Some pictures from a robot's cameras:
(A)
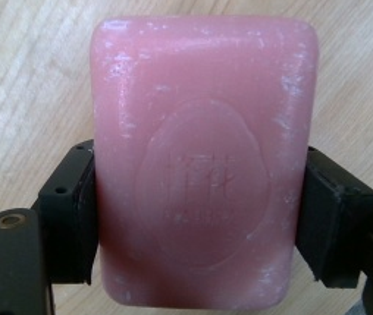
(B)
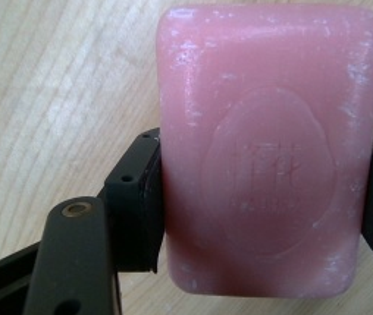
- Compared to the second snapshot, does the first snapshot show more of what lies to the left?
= no
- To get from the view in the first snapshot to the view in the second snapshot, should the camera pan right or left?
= left
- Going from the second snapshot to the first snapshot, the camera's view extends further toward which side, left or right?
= right
